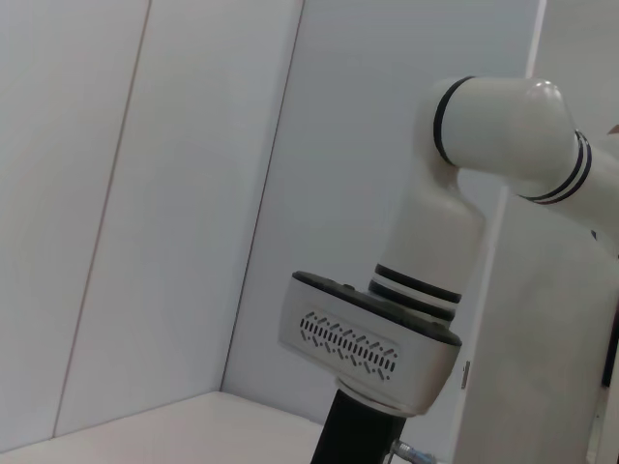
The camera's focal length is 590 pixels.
**Question:** what is distance of point (218, 75) to the camera
**Answer:** Around 0.828 m.

**Question:** what is distance of point (40, 249) to the camera
**Answer:** Around 0.583 m.

**Question:** what is distance of point (526, 316) to the camera
**Answer:** Around 1.739 m.

**Question:** what is distance of point (269, 178) to the camera
**Answer:** Around 1.026 m.

